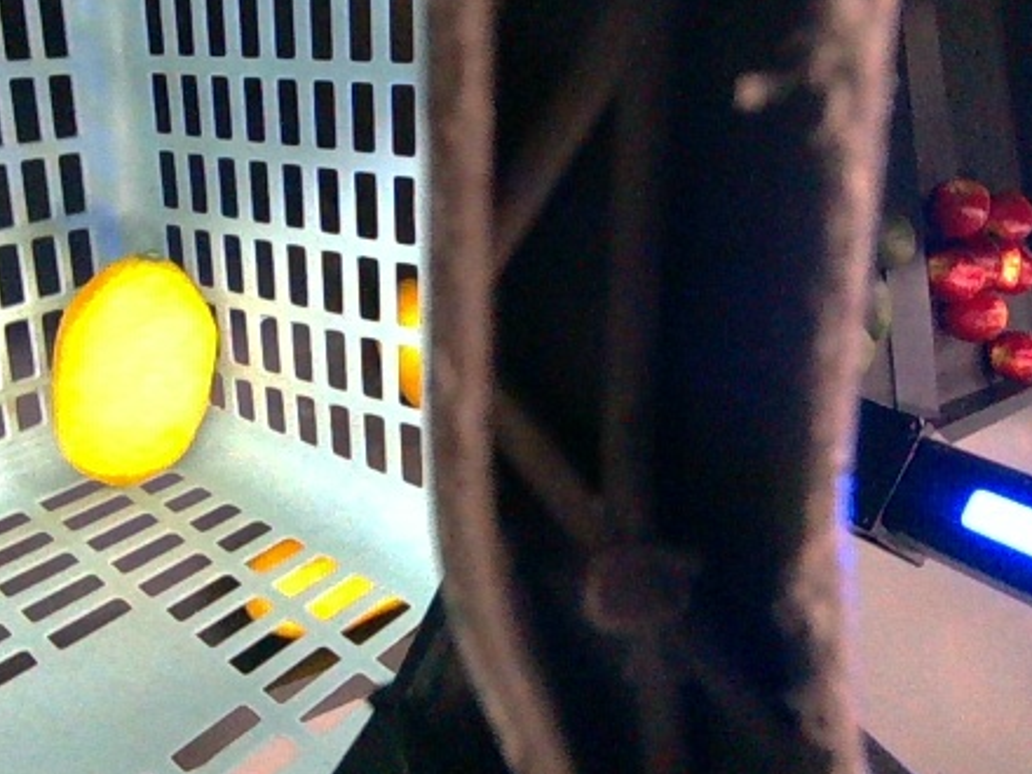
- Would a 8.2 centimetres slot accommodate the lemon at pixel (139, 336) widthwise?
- Yes
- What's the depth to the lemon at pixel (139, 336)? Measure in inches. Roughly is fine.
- It's 12 inches away.
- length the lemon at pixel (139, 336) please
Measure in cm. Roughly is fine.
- Somewhere around 8 centimetres.
